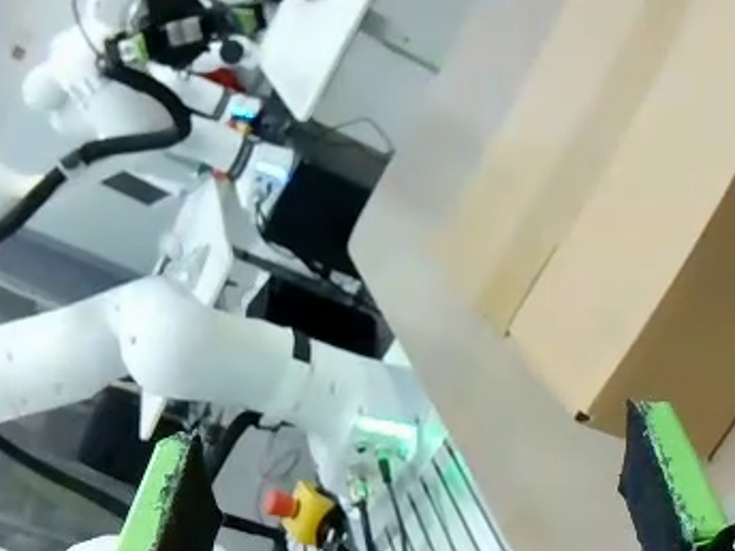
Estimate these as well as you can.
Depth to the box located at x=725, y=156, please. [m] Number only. 0.344
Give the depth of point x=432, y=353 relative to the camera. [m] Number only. 0.741
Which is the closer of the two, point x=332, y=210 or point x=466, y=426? point x=466, y=426
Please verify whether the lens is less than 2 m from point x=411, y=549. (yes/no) Yes.
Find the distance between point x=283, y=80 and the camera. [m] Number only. 2.008
